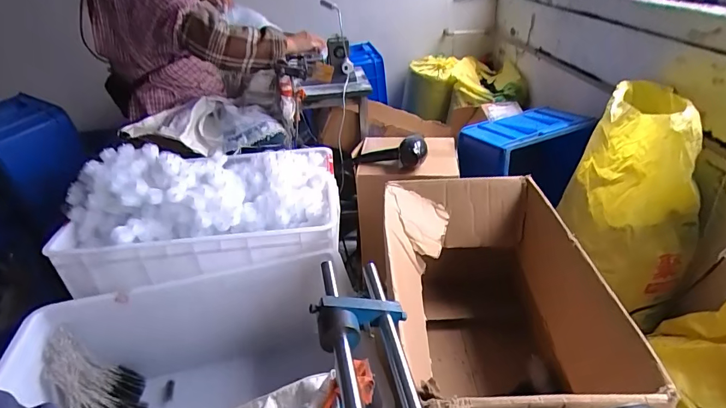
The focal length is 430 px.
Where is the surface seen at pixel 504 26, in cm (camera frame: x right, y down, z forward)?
(70.5, -88.5, 213.2)

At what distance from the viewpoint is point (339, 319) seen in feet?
1.31

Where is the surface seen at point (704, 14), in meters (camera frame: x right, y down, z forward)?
(0.873, -0.485, 1.095)

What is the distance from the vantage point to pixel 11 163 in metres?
1.59

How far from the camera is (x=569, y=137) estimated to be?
1.29 metres

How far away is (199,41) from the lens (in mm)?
1255

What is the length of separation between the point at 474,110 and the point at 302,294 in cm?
120.2

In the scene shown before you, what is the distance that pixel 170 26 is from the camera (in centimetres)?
118.7

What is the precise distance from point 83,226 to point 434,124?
51.82 inches

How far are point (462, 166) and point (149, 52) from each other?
101.1 cm

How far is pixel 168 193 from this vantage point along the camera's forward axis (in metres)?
0.96

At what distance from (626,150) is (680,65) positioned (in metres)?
0.50

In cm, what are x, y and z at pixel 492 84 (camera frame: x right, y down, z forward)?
(64.8, -59.9, 214.9)

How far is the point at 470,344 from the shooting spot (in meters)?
0.92

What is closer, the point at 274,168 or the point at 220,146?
the point at 274,168

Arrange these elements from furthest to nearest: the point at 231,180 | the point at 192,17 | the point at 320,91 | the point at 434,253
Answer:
the point at 320,91, the point at 192,17, the point at 231,180, the point at 434,253

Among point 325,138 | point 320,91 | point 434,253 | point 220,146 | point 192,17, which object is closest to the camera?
point 434,253

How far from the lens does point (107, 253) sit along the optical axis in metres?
0.88

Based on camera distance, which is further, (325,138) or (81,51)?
(325,138)

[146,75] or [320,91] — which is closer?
[146,75]

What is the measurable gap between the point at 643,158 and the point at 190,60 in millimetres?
1292

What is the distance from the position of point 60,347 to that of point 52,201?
987 millimetres

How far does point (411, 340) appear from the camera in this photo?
630mm
